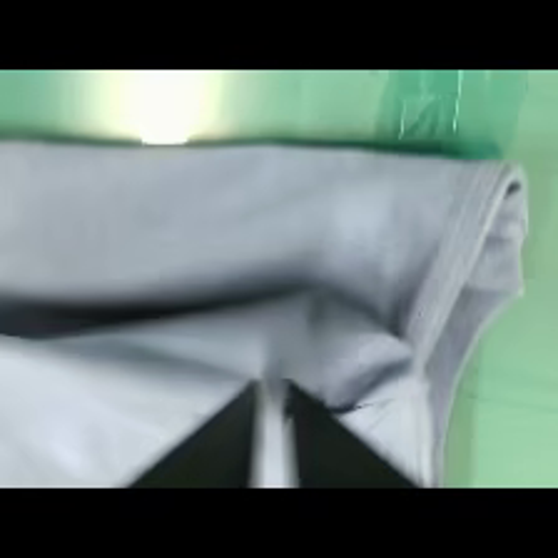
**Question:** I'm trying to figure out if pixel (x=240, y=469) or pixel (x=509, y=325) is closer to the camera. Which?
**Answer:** Of pixel (x=240, y=469) and pixel (x=509, y=325), the lower depth value goes to pixel (x=240, y=469).

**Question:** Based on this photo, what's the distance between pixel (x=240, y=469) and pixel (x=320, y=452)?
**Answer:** Measured in 3D, the distance from pixel (x=240, y=469) to pixel (x=320, y=452) is 18 mm.

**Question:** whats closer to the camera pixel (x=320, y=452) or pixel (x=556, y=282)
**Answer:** Looking at pixel (x=320, y=452) and pixel (x=556, y=282), what sits nearer the lens is pixel (x=320, y=452).

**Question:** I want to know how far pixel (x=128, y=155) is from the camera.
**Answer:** The z-distance from the camera to pixel (x=128, y=155) is 236 mm.

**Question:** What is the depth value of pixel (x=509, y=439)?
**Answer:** The picture puts pixel (x=509, y=439) at a depth of 254 mm.

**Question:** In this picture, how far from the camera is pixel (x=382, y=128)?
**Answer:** Along the camera's viewing axis, pixel (x=382, y=128) is 213 mm out.

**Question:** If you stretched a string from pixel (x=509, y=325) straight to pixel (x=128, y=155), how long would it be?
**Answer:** From pixel (x=509, y=325) to pixel (x=128, y=155) it is 170 mm.

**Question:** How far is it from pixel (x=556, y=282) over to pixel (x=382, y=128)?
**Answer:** The 3D distance between pixel (x=556, y=282) and pixel (x=382, y=128) comes to 90 mm.

